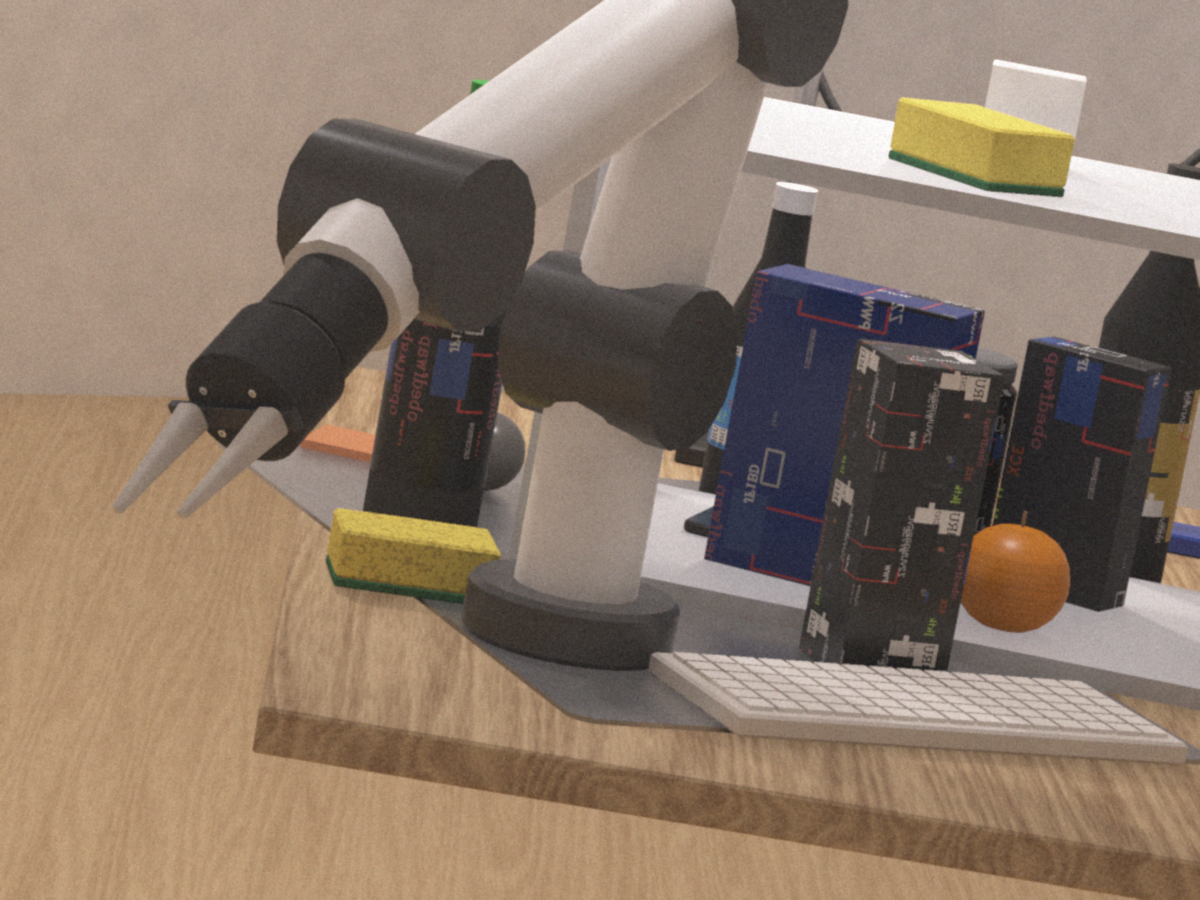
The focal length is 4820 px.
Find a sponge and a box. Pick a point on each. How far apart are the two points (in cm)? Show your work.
Sponge: at (981, 147), depth ≈ 304.8 cm
Box: at (1084, 459), depth ≈ 322.8 cm
Offset in the image plane ≈ 21.4 cm
Depth offset = 322.8 - 304.8 = 18.0 cm
Total distance = √(offset in the image plane² + depth offset²) = √(21.4² + 18.0²) = 28.0 cm
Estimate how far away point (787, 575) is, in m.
3.15
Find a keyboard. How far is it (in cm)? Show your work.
Location: (913, 708)
Edge pixels: (677, 692), (1156, 726)
Size in the image = √((1156 - 677)² + (726 - 692)²) = 480 px
Actual size ≈ 30.0 cm
Distance from the camera = focal length · actual size / size in the image = 4820 · 30.0 / 480 = 301.2 cm
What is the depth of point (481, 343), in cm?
310.1
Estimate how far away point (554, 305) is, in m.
2.87
